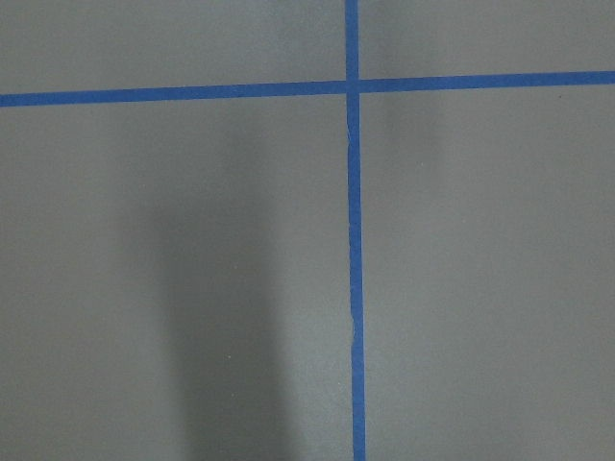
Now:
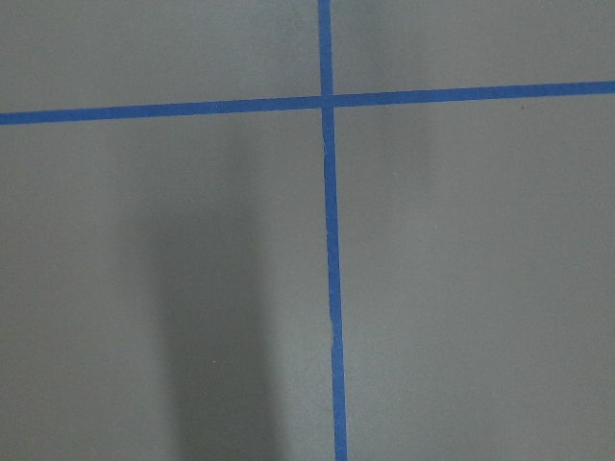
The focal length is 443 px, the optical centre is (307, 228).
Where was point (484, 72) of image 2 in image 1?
[520, 58]
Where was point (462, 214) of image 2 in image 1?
[492, 208]
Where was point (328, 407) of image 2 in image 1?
[346, 406]
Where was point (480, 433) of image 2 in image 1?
[504, 435]
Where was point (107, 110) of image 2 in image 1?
[119, 93]
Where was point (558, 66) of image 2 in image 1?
[599, 53]
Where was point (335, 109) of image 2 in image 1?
[361, 94]
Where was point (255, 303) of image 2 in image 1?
[272, 297]
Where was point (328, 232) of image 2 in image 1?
[350, 225]
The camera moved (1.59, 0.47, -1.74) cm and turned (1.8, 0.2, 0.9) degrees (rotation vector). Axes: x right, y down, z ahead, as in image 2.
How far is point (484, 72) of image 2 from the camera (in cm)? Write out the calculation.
Same point in image 1: (520, 58)
Lens distortion: small
Without the rotation = (520, 58) rotated by (-1.8, -0.2, -0.9) degrees = (513, 71)
Disparity in x = 513 − 484 = 29 px
Pixels from centre = 513 − 307 = 206 px
Depth = (focal length × move right − pixels from centre × move ahead) / disparity = (443 × 1.59 − 206 × (-1.74)) / 29 = (704.37 − (-358.44)) / 29 = 1062.81 / 29 = 36.6 cm
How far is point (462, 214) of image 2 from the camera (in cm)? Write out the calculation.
Same point in image 1: (492, 208)
Lens distortion: small
Without the rotation = (492, 208) rotated by (-1.8, -0.2, -0.9) degrees = (490, 219)
Disparity in x = 490 − 462 = 28 px
Pixels from centre = 490 − 307 = 183 px
Depth = (focal length × move right − pixels from centre × move ahead) / disparity = (443 × 1.59 − 183 × (-1.74)) / 28 = (704.37 − (-318.42)) / 28 = 1022.79 / 28 = 36.5 cm
